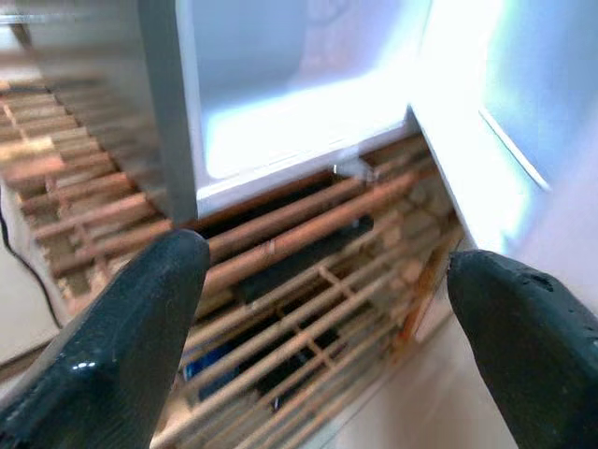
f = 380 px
In camera coordinates, the rack at (308, 310) has a depth of 18 inches.
From the viewpoint of this photo, point (274, 324) is 18 inches away.
Ranking point (44, 237) and point (336, 292) by depth, the farther comes out as point (336, 292).
Point (235, 252) and point (108, 314) differ in depth, and the closer of them is point (108, 314).
Along the camera's viewing axis, point (184, 273) is 3 inches out.
